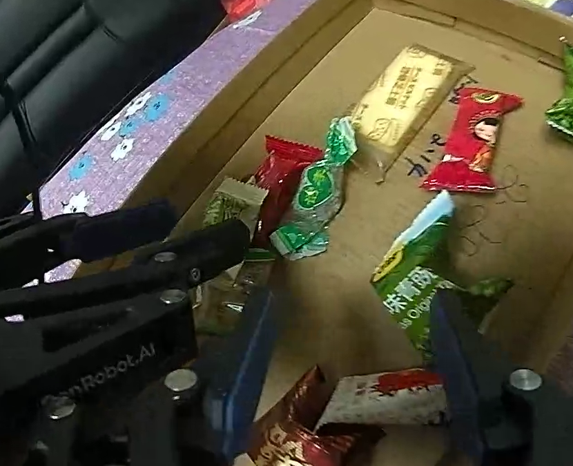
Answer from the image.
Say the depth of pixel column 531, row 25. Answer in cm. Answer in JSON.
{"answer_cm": 17.6}

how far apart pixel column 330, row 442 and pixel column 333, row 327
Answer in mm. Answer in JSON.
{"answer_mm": 56}

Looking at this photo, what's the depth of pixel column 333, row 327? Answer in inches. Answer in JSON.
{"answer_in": 7.1}

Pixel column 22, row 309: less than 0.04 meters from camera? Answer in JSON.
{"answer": false}

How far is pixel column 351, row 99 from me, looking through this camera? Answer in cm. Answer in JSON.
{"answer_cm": 23.3}

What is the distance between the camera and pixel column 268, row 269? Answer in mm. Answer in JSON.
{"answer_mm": 202}

